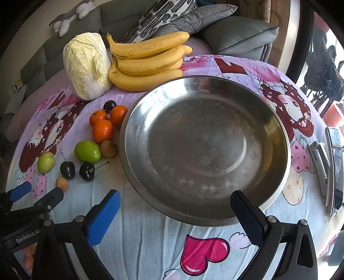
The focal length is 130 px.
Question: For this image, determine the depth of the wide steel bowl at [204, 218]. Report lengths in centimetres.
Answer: 11.0cm

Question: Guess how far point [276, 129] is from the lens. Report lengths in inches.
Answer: 6.1in

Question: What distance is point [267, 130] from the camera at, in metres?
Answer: 0.172m

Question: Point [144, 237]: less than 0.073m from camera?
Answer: no

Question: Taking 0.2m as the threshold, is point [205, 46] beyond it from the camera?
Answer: yes

